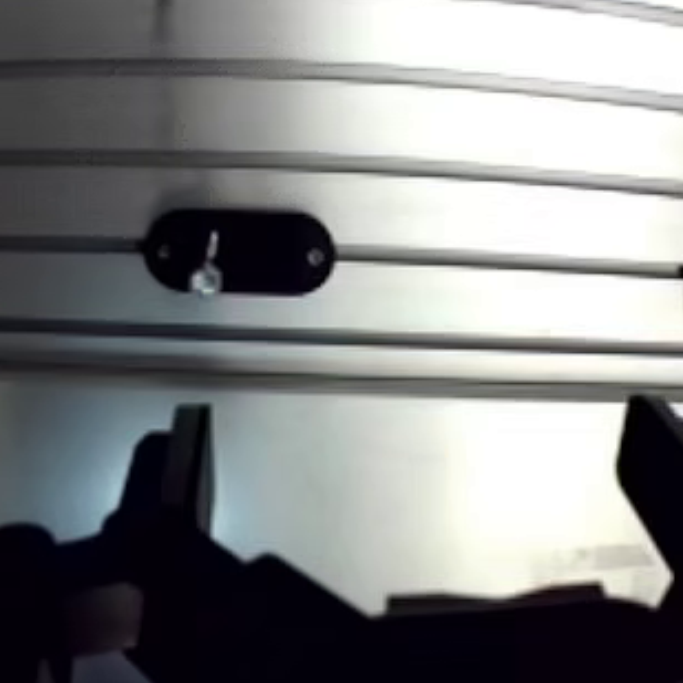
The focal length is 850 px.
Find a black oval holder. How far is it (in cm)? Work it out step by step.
Pixel: (242, 255)
Edge pixels: (140, 248), (334, 255)
Apparent size = sqrt((334 - 140)^2 + (255 - 248)^2) = 194 px
True size ≈ 10.6 cm
Depth = focal length * true size / apparent size = 850 * 10.6 / 194 = 46.4 cm
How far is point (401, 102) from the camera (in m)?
0.440
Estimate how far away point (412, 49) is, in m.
0.430
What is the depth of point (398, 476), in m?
0.505
